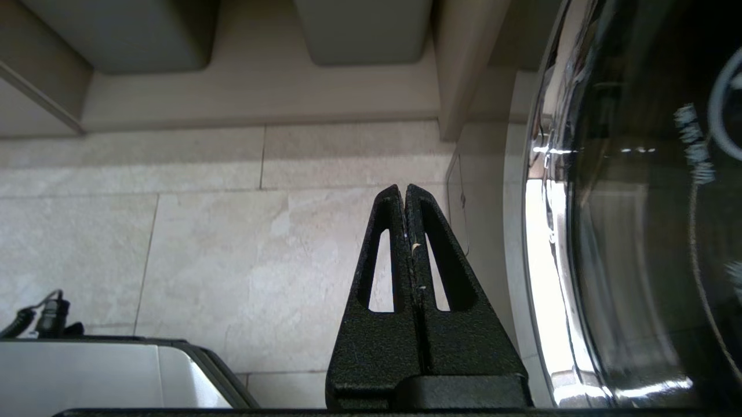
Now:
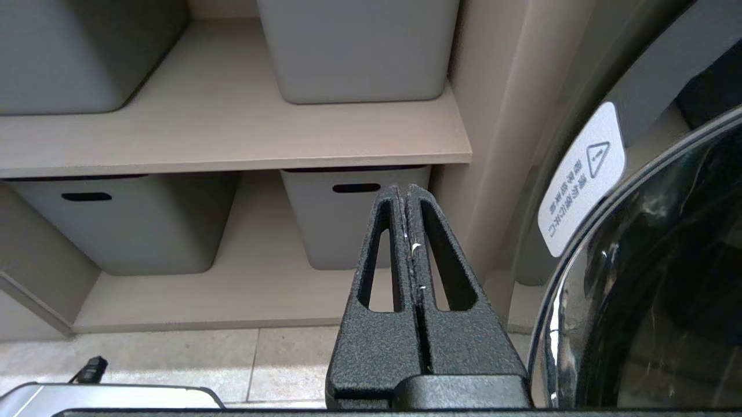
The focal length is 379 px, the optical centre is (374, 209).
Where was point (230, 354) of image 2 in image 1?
[239, 149]
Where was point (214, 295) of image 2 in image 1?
[216, 93]
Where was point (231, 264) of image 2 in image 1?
[228, 63]
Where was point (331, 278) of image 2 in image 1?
[335, 75]
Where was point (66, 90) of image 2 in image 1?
out of view
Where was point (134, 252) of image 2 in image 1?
[123, 42]
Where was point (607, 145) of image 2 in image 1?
out of view
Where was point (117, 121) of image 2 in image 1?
out of view
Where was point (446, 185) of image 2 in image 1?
out of view
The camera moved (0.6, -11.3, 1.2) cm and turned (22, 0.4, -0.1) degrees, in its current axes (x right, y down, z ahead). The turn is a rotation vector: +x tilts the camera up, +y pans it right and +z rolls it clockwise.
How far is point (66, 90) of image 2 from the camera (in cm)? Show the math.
Match in image 1: out of view, so can't triangulate
Depth ≈ 49.0 cm
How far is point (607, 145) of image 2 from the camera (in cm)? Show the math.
Match in image 1: out of view, so can't triangulate
Depth ≈ 19.9 cm
